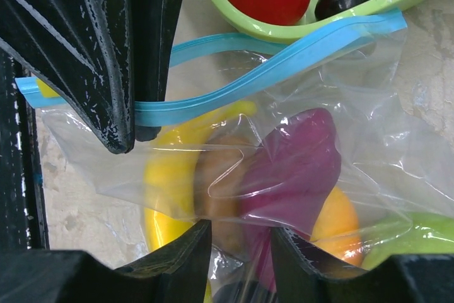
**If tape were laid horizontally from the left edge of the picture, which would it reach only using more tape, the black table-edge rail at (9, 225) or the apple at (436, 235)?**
the apple

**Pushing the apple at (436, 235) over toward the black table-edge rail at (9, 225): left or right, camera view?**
left

